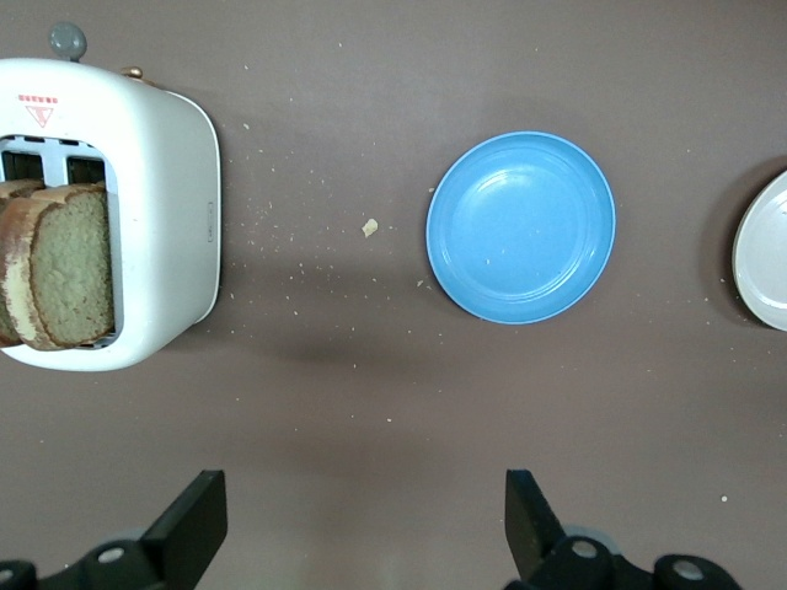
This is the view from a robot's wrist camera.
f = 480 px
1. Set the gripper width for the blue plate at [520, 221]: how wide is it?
Around 19.8 cm
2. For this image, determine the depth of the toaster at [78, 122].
Around 31.5 cm
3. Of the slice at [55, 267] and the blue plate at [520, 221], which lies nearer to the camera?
The slice
